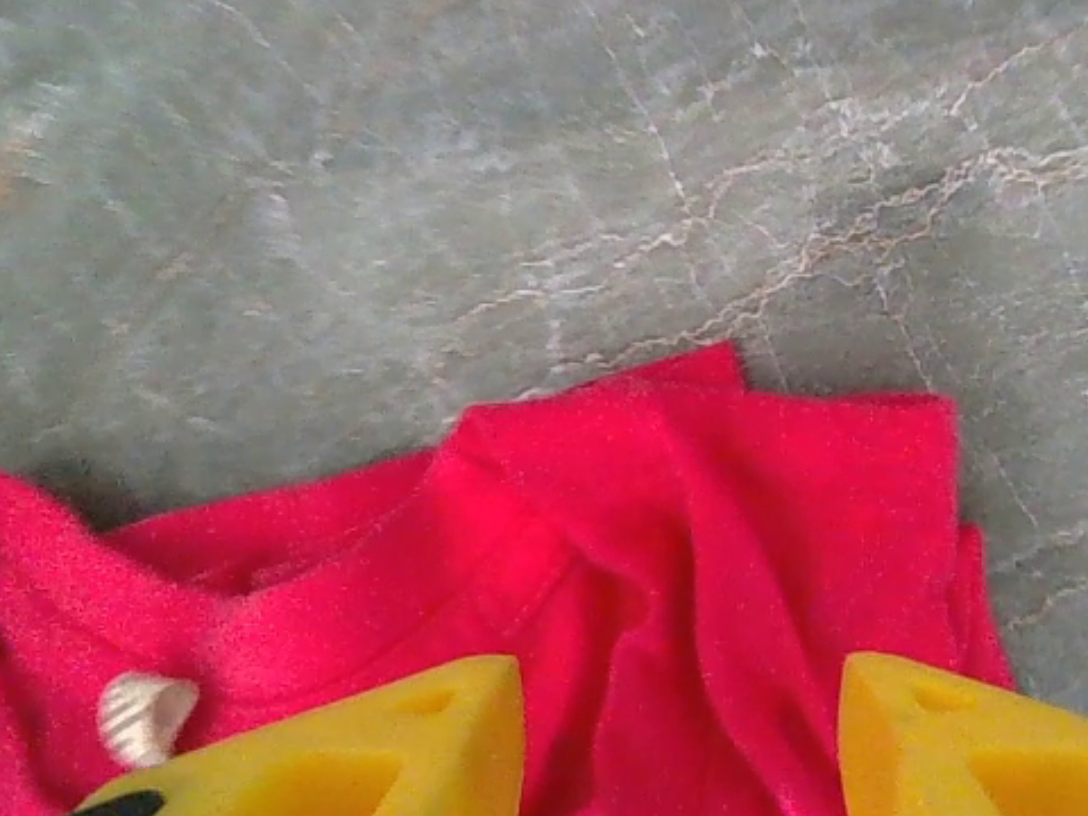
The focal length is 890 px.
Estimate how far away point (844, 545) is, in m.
0.136
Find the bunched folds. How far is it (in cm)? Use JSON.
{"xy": [715, 529], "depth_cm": 13.5}
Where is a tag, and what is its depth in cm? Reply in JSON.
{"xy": [141, 715], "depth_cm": 14.6}
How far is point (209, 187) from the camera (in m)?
0.179
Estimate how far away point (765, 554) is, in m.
0.136
